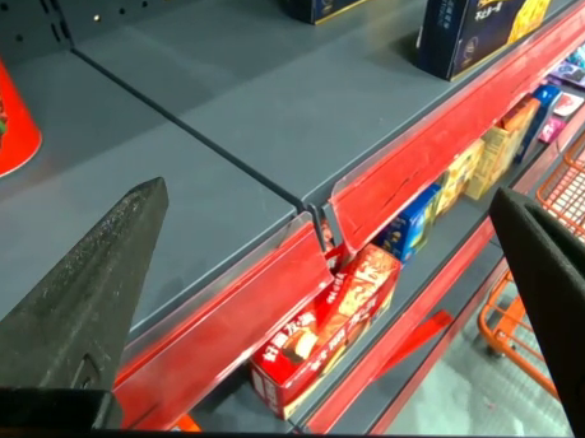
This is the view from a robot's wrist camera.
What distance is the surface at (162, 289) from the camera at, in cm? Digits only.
19.8

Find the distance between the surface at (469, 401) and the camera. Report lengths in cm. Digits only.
104.1

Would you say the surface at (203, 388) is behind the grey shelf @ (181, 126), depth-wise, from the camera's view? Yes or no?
no

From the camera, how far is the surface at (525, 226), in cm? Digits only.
10.5

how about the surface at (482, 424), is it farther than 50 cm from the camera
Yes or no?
yes

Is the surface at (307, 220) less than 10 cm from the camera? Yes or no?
no

